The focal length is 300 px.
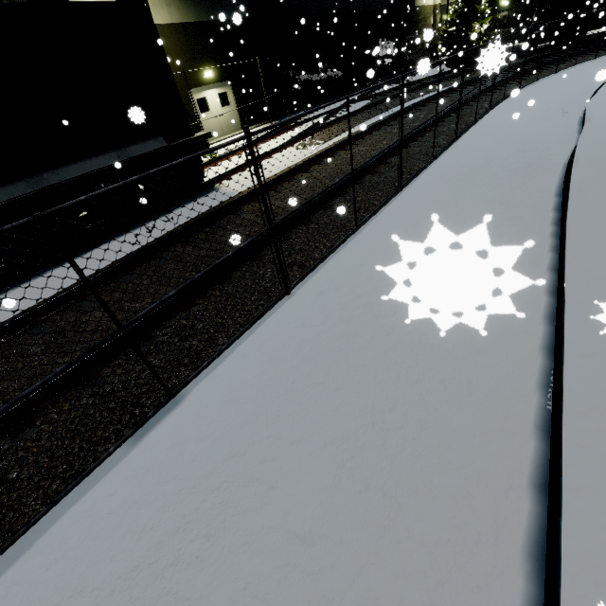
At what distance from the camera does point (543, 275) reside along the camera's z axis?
14.2 feet

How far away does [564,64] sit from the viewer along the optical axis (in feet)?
53.7

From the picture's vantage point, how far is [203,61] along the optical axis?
15.6 meters

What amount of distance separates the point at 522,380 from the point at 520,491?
45.7 inches

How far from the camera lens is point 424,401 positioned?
315cm

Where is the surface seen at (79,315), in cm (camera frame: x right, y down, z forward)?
(-354, 20, 479)

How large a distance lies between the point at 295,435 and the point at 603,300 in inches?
136

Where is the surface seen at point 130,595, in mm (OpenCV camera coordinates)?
(-1287, 2175, 2256)

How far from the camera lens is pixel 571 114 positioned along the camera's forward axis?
974 centimetres

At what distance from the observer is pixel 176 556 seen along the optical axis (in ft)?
7.65

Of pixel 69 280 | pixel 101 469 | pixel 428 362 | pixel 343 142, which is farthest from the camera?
pixel 343 142

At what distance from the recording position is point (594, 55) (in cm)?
1717

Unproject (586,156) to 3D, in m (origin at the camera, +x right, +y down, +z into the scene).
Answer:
(5.74, -2.96, 6.13)

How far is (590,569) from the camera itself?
1.69 meters

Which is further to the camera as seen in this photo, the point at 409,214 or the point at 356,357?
the point at 409,214

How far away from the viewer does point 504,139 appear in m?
8.42

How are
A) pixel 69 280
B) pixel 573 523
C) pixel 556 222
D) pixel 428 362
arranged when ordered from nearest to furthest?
pixel 573 523, pixel 428 362, pixel 556 222, pixel 69 280

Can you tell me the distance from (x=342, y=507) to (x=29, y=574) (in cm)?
246

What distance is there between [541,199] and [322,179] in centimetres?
483

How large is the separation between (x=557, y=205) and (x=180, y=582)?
7.80 metres

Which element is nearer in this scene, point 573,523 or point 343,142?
point 573,523

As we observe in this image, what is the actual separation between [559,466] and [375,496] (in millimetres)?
1364

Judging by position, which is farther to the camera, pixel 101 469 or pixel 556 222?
pixel 556 222
